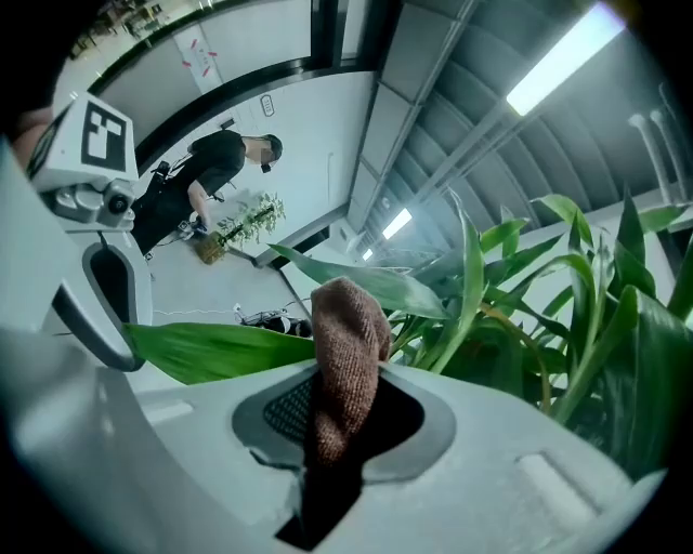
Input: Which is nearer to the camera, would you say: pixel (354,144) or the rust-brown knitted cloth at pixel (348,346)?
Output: The rust-brown knitted cloth at pixel (348,346) is nearer.
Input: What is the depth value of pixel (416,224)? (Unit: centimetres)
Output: It's roughly 278.0 cm from the lens.
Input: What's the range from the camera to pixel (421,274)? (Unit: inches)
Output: Roughly 8.7 in.
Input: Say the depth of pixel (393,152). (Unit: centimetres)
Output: 183.6 cm or so.
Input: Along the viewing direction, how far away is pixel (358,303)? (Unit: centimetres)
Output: About 9.2 cm.
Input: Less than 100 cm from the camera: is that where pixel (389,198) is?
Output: no
